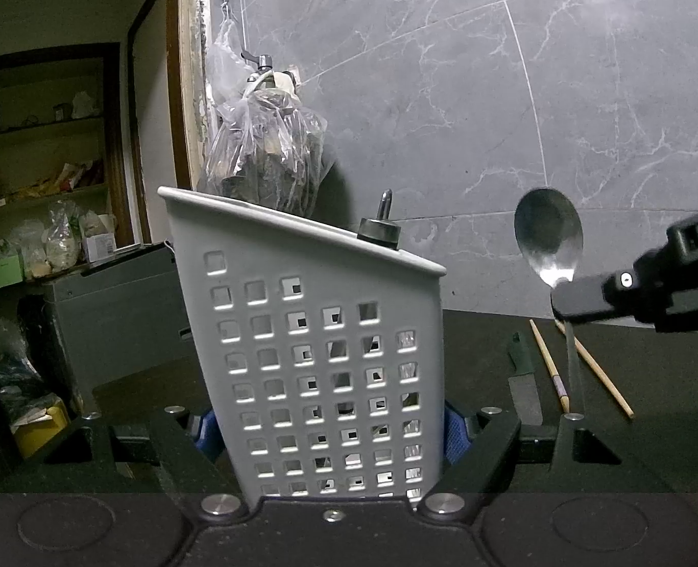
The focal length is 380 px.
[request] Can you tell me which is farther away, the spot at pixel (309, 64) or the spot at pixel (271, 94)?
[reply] spot at pixel (309, 64)
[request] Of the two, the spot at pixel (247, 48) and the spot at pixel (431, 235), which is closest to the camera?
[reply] spot at pixel (431, 235)
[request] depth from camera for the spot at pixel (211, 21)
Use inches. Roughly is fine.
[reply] 28
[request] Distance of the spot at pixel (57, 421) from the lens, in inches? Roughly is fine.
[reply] 42
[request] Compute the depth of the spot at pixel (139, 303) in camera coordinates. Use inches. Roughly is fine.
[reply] 39
